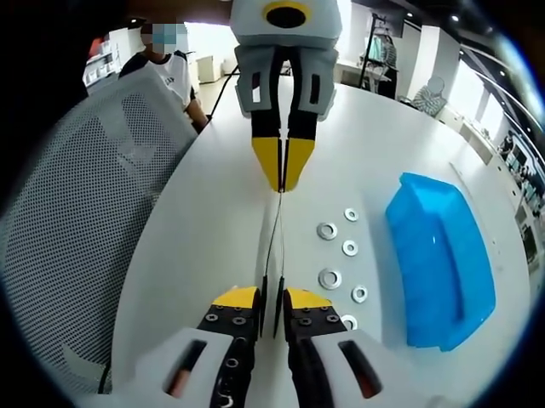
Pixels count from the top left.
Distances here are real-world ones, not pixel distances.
How distant is the spot at pixel (195, 70) from the spot at pixel (266, 223)?

3.788 metres.

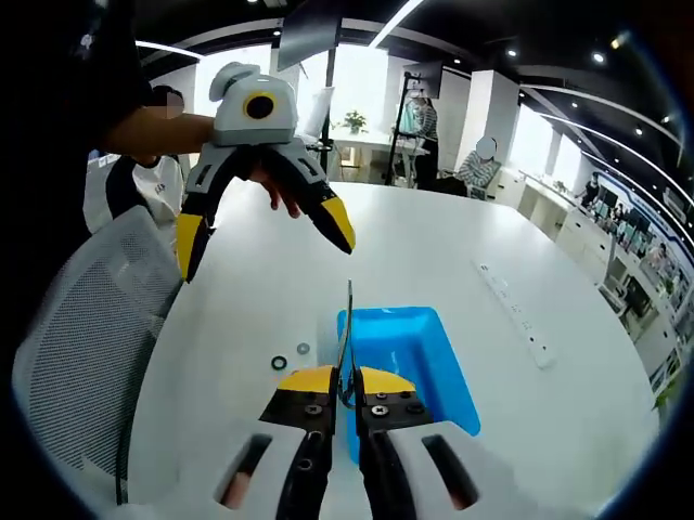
How distant is the spot at pixel (455, 190) from the spot at pixel (374, 388)?

2.381 metres.

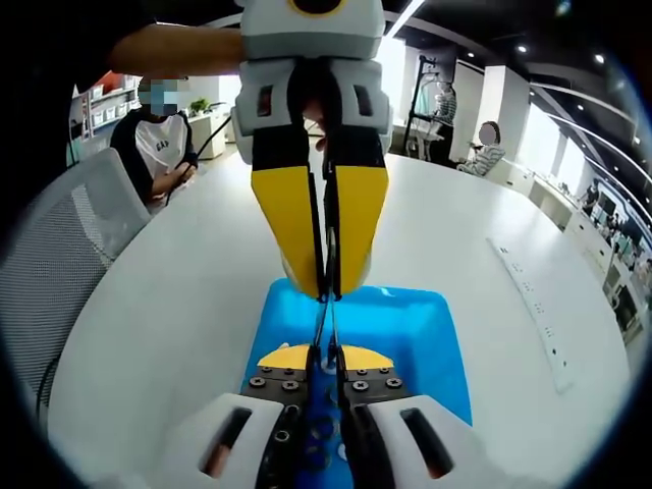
How distant is the spot at pixel (435, 280) from the spot at pixel (462, 317)?

0.054 metres.

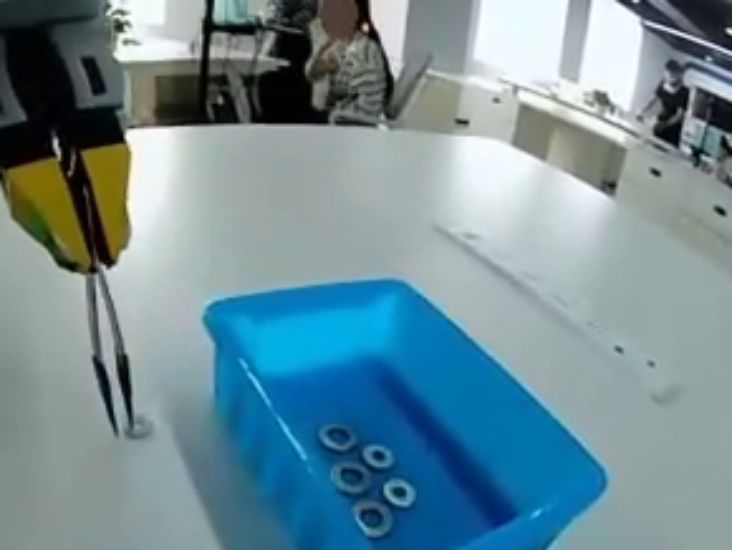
How distant is the spot at pixel (407, 470) from the spot at pixel (599, 417)?

0.161 metres.

